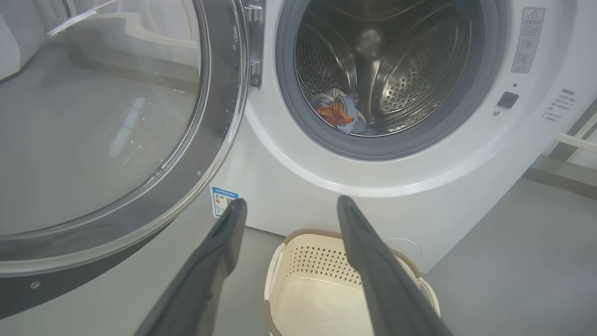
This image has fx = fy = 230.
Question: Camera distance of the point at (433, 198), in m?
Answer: About 0.436 meters.

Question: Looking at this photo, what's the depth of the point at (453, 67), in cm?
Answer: About 36.5 centimeters.

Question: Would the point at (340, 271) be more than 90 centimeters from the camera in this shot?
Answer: Nope.

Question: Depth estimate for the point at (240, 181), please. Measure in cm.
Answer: About 51.5 centimeters.

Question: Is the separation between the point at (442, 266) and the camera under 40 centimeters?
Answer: Nope.

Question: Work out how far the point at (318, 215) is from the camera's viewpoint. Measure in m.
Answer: About 0.527 meters.

